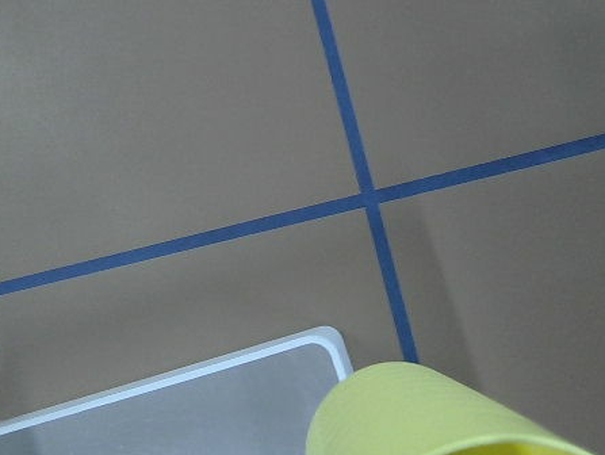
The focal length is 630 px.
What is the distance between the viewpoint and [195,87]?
462 mm

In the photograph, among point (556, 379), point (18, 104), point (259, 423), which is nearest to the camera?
point (556, 379)

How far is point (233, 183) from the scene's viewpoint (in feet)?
1.504

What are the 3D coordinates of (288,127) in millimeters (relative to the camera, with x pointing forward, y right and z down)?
(452, -10, -72)

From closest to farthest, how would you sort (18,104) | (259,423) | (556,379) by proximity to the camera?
1. (556,379)
2. (259,423)
3. (18,104)

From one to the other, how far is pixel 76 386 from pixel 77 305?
2.43 inches

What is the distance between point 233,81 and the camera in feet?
1.504

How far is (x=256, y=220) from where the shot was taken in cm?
45.6

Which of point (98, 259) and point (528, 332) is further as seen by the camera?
point (98, 259)

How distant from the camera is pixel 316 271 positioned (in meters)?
0.450

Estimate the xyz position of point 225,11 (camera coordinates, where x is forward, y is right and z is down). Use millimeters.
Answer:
(459, -57, -160)

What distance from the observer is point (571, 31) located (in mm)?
425

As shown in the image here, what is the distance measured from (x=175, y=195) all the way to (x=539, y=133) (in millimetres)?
259

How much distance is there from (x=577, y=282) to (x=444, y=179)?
0.109 metres

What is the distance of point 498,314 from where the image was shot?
1.416 feet

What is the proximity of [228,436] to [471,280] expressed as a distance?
0.205m

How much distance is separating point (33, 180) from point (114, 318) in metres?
0.126

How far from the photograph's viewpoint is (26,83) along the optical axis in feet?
1.583

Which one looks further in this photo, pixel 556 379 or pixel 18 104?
pixel 18 104

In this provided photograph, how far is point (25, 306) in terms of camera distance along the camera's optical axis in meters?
0.482

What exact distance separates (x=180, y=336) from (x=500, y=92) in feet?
0.932

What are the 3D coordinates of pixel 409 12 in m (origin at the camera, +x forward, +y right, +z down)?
(0.440, 0.075, -0.150)

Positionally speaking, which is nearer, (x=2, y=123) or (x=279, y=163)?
(x=279, y=163)
